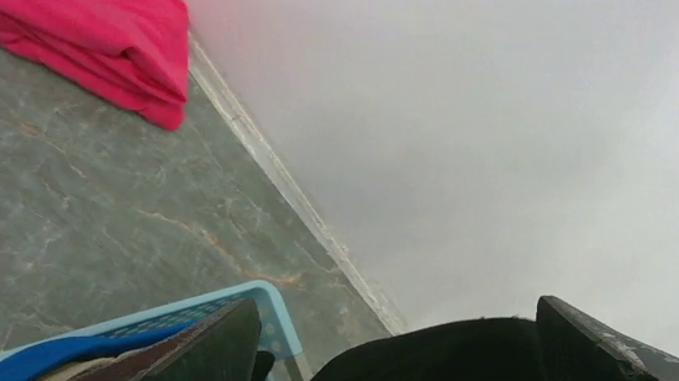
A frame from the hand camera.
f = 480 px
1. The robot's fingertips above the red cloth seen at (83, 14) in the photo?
No.
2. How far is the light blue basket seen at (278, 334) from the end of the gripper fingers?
~0.249 m.
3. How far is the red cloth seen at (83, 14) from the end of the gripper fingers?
~0.373 m.
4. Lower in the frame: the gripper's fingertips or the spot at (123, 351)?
The spot at (123, 351).
